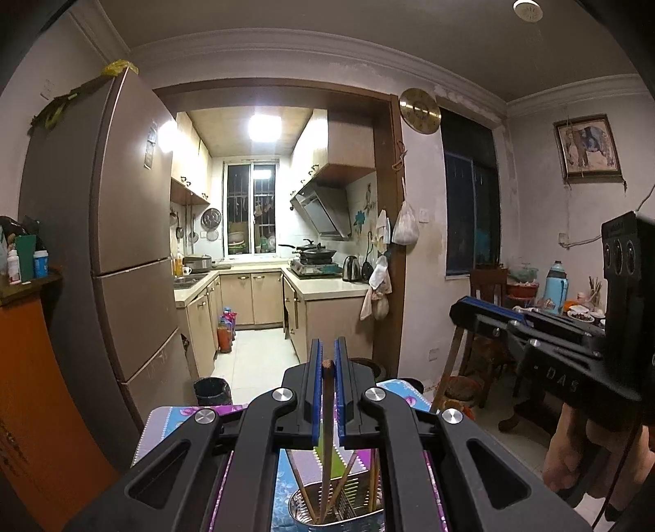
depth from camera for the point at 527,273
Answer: 61.7 in
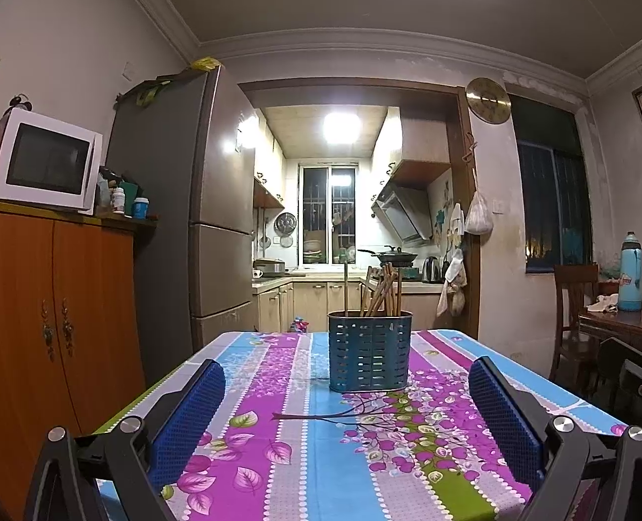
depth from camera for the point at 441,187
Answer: 88.0 in
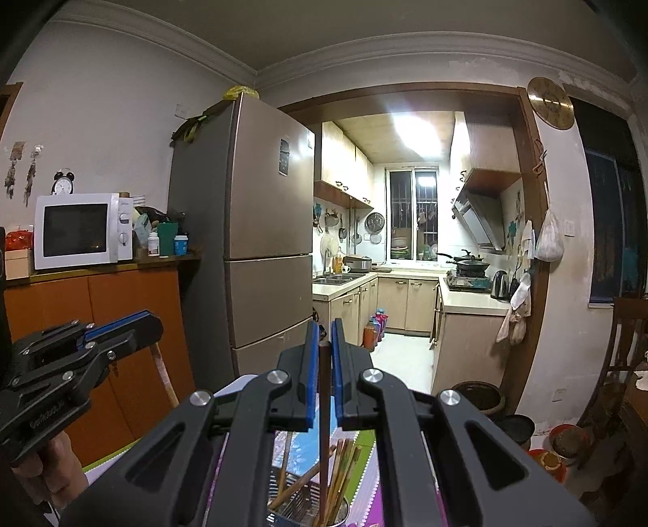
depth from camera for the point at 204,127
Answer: 36.7 in
